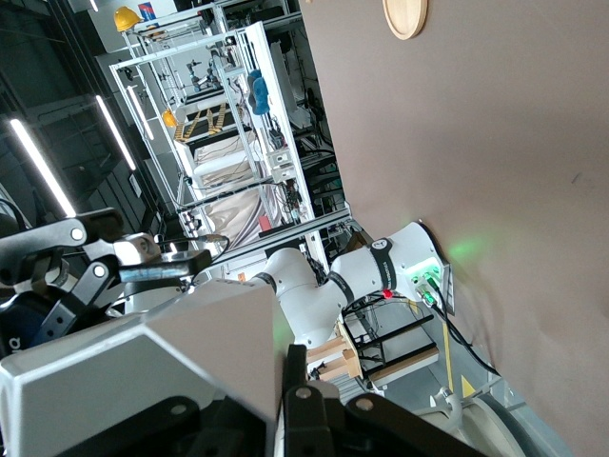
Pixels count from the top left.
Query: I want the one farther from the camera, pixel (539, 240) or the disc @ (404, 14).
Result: the disc @ (404, 14)
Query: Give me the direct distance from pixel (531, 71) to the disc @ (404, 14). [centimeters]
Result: 30.2 cm
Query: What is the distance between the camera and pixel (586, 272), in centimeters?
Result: 48.6 cm
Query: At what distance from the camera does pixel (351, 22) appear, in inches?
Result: 36.8 in
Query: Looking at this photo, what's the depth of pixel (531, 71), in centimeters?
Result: 45.8 cm
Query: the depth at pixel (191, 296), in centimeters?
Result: 16.9 cm
